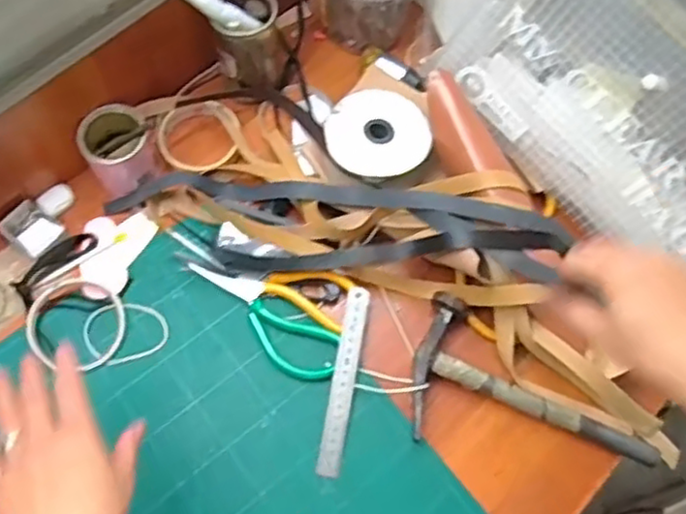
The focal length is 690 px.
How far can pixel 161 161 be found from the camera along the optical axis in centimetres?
70.1

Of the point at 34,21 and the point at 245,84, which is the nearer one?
the point at 34,21

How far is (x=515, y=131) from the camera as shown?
2.244 ft

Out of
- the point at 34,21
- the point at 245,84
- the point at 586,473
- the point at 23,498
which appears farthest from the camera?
the point at 245,84

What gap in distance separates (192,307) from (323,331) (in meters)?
0.13

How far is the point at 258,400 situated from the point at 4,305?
0.854 feet

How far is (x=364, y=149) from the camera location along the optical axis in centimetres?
66.0

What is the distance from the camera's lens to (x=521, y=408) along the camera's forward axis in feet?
2.04

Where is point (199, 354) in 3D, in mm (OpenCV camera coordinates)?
(-134, 91, 641)

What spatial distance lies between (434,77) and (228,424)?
37.9 cm

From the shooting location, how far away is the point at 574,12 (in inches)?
23.74

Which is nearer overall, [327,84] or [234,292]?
[234,292]

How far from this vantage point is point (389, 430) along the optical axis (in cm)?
61.9

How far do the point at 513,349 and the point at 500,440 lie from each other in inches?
3.21

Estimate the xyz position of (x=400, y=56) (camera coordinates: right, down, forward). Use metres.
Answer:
(0.065, -0.228, 0.777)

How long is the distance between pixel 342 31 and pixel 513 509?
20.30 inches

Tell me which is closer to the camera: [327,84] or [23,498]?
[23,498]

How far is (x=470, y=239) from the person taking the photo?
618mm

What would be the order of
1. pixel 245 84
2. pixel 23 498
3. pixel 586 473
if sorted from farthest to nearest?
pixel 245 84 > pixel 586 473 > pixel 23 498

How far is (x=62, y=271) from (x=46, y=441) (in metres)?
0.24

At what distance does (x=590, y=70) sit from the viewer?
2.026ft

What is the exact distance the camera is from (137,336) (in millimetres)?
640

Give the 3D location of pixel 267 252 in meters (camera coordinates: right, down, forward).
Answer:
(-0.073, -0.005, 0.668)
